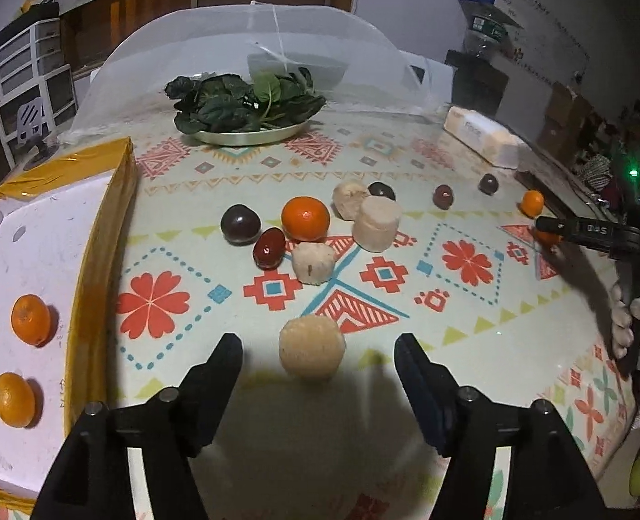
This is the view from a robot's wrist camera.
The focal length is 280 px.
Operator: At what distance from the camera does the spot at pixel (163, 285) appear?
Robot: The camera is 16.5 cm from the spot at pixel (163, 285).
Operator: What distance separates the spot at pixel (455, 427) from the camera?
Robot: That's 6.3 cm.
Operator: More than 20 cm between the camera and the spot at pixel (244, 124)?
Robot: Yes
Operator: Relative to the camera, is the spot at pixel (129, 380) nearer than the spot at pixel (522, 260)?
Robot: Yes
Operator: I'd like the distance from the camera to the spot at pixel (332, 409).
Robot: 13.0 cm or so.
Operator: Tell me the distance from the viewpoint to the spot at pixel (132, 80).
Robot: I'd estimate 33.6 cm.
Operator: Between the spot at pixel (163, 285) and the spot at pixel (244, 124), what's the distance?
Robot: Just about 21.3 cm.
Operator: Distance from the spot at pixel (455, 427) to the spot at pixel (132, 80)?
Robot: I get 59.2 cm.
